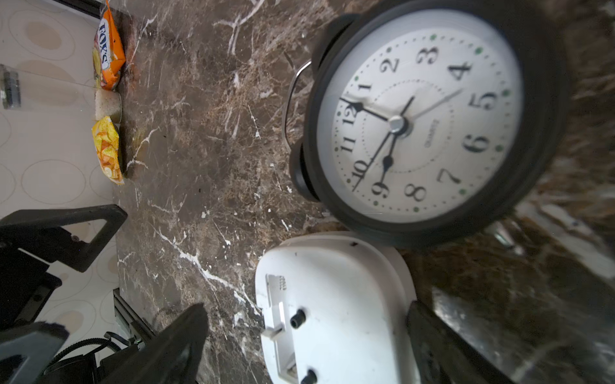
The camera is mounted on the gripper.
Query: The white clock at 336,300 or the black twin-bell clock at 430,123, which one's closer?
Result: black twin-bell clock
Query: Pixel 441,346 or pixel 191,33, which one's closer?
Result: pixel 441,346
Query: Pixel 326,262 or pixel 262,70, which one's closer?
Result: pixel 326,262
